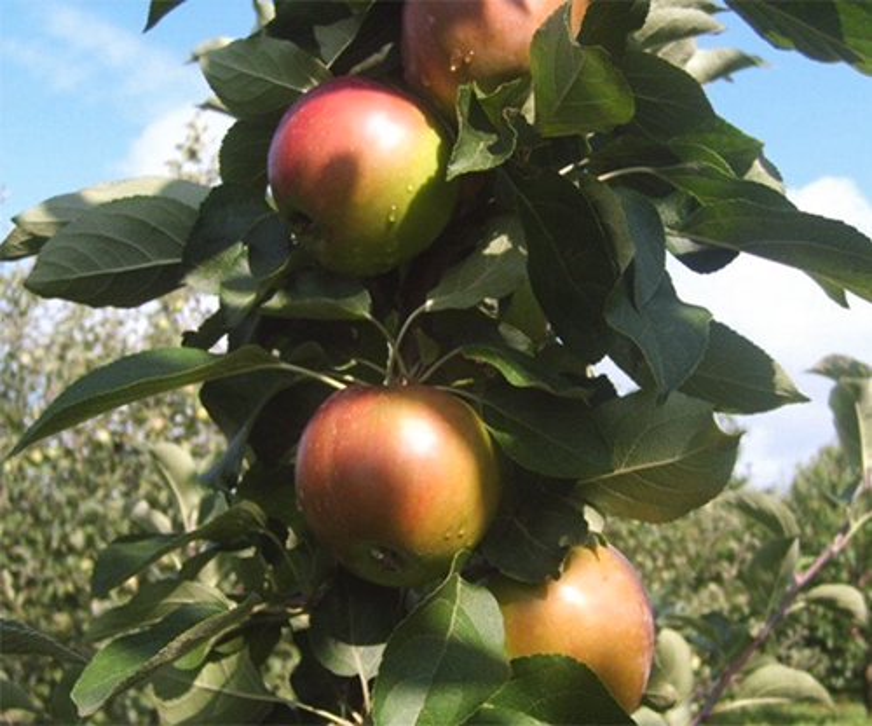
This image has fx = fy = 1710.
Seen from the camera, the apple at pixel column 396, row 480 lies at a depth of 598 mm.
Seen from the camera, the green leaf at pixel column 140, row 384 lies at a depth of 587 mm.
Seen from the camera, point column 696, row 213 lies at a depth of 637 mm.
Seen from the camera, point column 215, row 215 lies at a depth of 654 mm.
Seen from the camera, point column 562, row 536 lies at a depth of 623 mm.
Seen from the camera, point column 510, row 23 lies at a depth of 612 mm.
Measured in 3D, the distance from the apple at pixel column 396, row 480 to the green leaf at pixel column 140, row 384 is 95 mm.
